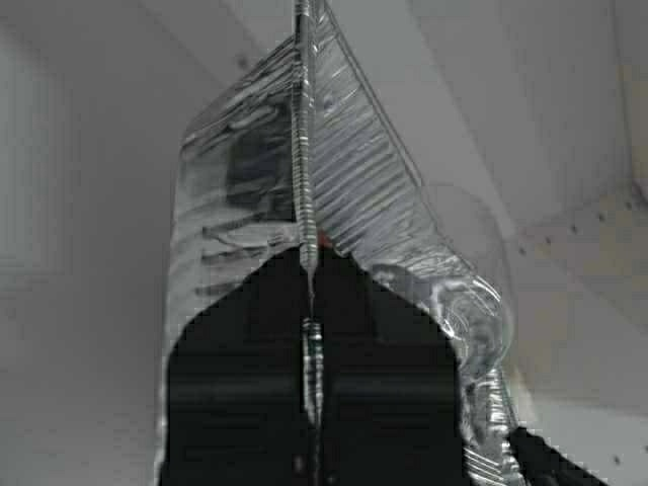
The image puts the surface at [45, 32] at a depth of 0.386 m.
